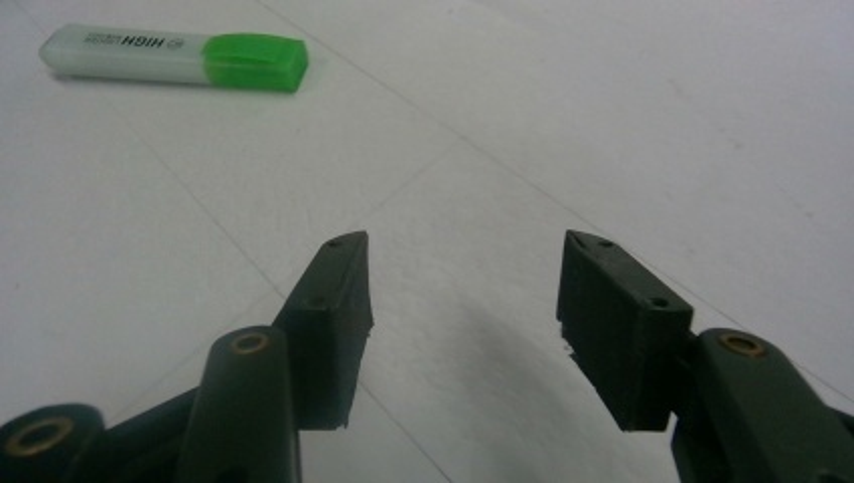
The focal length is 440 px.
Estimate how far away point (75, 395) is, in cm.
13.2
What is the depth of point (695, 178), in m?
0.164
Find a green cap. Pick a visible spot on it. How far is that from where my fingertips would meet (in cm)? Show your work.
Where the fingertips would meet: at (460, 266), depth ≈ 11.2 cm
Green cap: at (252, 61), depth ≈ 18.6 cm
Forward = object depth − fingertip depth = 18.6 − 11.2 = 7.4 cm
Right of the fingertips ≈ -8.3 cm
Down from the fingertips ≈ -8.3 cm
Total distance = √(forward² + right² + down²) = √(7.4² + (-8.3)² + (-8.3)²) = 13.9 cm
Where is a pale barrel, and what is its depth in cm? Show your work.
Location: (125, 51)
Edge pixels: (123, 76), (126, 30)
Size in pixels = √((126 − 123)² + (76 − 30)²) = 46 px
Real size ≈ 2.1 cm
Distance = focal length × real size ÷ size in pixels = 440 × 2.1 ÷ 46 = 20.1 cm
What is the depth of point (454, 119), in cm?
18.4
